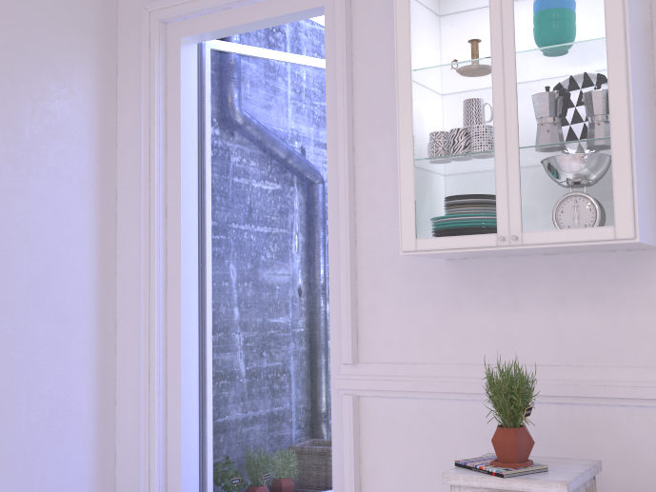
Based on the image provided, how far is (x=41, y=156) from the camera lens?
12.8 ft

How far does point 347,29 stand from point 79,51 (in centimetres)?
139

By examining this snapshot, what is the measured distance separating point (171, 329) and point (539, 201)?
207 centimetres

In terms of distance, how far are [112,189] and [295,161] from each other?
968 millimetres

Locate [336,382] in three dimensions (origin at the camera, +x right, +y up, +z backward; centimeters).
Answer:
(4, -56, -350)

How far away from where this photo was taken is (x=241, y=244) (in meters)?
4.37

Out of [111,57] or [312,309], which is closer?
[111,57]

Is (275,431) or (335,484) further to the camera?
(275,431)

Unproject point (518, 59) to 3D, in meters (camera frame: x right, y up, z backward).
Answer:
(0.63, 0.62, -2.76)

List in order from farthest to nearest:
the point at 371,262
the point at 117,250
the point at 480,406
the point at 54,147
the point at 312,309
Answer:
the point at 312,309 > the point at 117,250 > the point at 54,147 > the point at 371,262 > the point at 480,406

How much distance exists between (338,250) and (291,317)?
987 mm

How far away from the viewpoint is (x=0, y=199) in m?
3.70

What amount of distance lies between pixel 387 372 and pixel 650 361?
1.03 m

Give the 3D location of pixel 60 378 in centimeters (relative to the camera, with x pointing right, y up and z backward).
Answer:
(-121, -60, -392)

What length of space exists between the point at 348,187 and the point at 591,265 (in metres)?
1.05

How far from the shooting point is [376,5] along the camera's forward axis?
3.52 metres

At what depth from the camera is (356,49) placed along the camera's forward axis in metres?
3.56

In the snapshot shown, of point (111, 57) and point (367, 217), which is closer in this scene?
point (367, 217)

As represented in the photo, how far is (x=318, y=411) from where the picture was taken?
4.55m

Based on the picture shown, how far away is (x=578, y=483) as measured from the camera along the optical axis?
251 centimetres

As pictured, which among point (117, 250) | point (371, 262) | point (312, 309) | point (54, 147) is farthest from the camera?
point (312, 309)

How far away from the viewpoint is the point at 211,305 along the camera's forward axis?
424 cm

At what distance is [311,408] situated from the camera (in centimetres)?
453
